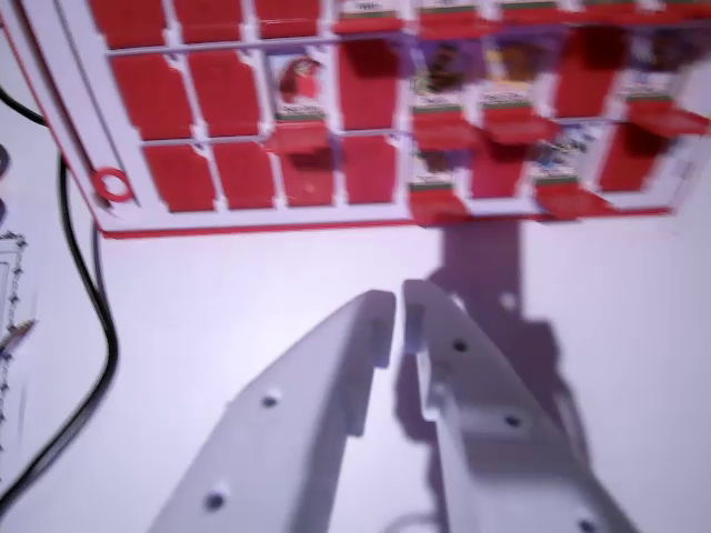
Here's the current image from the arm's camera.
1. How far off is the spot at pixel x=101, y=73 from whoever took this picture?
17.2 centimeters
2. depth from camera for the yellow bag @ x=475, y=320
Not in this picture
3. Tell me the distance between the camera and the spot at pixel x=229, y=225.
21.7 centimeters
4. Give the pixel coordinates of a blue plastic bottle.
Blue plastic bottle not found
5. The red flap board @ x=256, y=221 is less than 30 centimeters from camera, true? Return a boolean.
True
